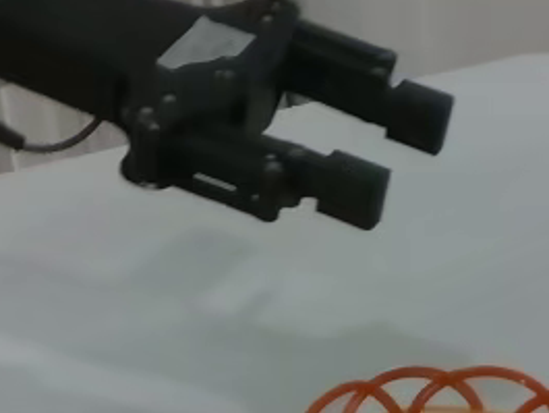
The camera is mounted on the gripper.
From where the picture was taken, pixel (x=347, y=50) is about 43.3 cm away.
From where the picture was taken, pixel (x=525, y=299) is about 55.2 cm away.
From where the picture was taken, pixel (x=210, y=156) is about 37.8 cm away.
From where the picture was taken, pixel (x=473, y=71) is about 83.1 cm away.
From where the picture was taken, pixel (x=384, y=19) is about 145.7 cm away.
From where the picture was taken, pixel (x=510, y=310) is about 54.4 cm away.
